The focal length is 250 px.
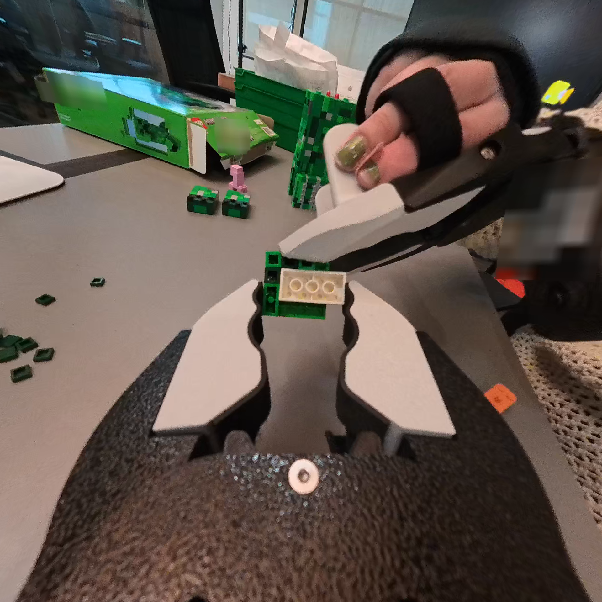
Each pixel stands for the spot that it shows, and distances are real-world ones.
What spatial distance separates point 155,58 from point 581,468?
444.8 cm

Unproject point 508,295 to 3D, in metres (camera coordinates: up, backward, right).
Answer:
(0.010, -0.452, 0.371)

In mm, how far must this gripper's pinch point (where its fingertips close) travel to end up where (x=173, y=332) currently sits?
114

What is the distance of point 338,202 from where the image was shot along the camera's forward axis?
11.1 centimetres

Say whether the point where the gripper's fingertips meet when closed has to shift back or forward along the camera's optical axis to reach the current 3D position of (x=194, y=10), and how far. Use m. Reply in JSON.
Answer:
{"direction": "forward", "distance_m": 0.997}

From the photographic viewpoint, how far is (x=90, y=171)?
349 millimetres

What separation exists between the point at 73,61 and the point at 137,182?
11.407 feet

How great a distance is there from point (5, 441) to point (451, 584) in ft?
0.634

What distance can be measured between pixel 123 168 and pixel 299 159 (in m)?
0.263

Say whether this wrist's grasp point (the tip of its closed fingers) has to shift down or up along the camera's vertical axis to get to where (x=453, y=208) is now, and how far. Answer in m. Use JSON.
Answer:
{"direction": "up", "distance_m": 0.034}

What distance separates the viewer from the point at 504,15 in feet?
6.075

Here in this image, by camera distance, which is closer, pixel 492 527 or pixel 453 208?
pixel 492 527

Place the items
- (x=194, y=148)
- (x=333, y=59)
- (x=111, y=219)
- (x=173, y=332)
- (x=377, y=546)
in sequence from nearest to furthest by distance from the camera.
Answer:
(x=377, y=546) < (x=173, y=332) < (x=111, y=219) < (x=194, y=148) < (x=333, y=59)

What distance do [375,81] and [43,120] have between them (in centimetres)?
345.5

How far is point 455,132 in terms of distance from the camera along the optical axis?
101 millimetres

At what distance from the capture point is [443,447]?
5.8 centimetres

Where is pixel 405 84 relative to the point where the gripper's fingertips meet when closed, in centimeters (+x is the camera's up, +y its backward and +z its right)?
(7.8, 4.3, 4.1)

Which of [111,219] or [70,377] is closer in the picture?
[70,377]

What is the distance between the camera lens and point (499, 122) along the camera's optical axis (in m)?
0.115

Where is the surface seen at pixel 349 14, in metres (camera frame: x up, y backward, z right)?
(3.428, -3.026, 0.577)

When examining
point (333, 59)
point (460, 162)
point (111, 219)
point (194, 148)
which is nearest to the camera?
point (460, 162)

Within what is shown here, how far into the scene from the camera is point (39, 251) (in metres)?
0.222

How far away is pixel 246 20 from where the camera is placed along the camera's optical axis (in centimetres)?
322.3

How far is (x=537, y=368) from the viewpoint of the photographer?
10.90 inches

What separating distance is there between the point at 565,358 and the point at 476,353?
64 millimetres

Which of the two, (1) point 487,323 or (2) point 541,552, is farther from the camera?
(1) point 487,323

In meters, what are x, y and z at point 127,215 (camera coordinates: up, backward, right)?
(0.098, -0.292, -0.200)
